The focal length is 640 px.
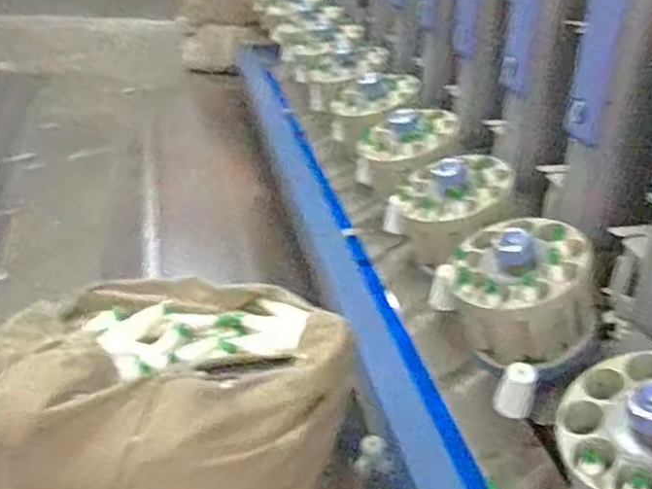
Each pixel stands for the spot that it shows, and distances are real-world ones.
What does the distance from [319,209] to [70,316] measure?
1.47 metres

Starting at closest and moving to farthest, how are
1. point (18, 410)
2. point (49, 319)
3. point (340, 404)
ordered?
point (18, 410) < point (340, 404) < point (49, 319)

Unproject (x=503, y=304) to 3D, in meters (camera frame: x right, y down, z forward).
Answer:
(0.290, 0.097, 0.999)

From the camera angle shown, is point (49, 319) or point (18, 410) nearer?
point (18, 410)

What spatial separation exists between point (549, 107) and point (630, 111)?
0.36 m

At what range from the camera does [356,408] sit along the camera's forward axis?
1530mm

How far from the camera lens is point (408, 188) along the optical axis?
4.500 feet

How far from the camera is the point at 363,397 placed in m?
1.55

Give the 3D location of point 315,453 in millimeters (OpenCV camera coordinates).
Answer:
(-13, 302, 912)

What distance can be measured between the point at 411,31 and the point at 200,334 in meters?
1.54

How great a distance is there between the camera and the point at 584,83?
120.9 centimetres

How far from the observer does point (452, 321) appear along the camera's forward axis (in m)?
1.78

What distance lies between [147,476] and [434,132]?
102.9cm

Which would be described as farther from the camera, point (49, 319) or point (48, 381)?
point (49, 319)

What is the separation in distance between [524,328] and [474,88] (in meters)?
1.02

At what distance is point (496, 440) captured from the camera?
60.68 inches

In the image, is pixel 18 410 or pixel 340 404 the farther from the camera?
pixel 340 404

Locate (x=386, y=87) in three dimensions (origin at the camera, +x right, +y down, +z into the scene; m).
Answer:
(0.184, -0.432, 1.860)

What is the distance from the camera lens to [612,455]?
70.9 cm

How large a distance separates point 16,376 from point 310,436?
14.48 inches

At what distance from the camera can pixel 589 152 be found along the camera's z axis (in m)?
1.24

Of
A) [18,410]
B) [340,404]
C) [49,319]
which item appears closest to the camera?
[18,410]

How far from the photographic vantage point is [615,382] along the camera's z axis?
2.683 ft
